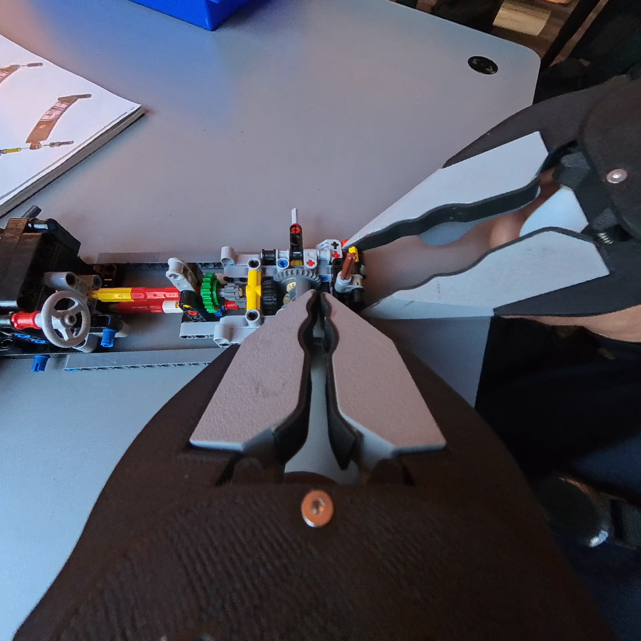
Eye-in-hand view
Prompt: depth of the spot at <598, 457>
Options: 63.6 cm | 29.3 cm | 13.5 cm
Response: 13.5 cm

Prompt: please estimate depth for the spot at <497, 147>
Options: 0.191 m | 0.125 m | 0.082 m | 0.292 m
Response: 0.125 m

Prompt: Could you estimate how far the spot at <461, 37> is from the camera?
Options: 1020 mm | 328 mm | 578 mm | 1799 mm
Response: 328 mm

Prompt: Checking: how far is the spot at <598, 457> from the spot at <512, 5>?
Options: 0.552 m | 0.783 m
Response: 0.552 m

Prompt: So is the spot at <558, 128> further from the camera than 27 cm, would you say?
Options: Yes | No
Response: No

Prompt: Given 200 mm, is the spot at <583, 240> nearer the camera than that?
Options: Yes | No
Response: Yes

